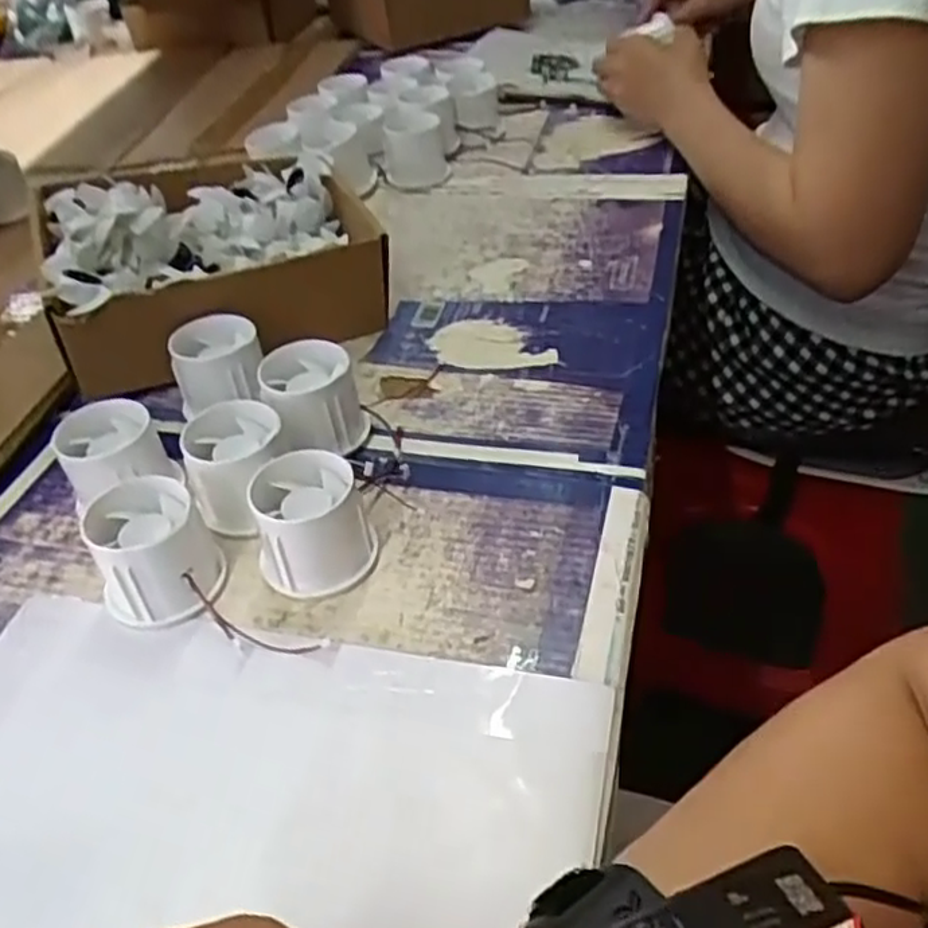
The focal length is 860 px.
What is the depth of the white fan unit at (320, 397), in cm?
48.1
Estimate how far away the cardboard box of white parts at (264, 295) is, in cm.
59.6
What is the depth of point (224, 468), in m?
0.424
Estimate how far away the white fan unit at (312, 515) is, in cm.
41.9
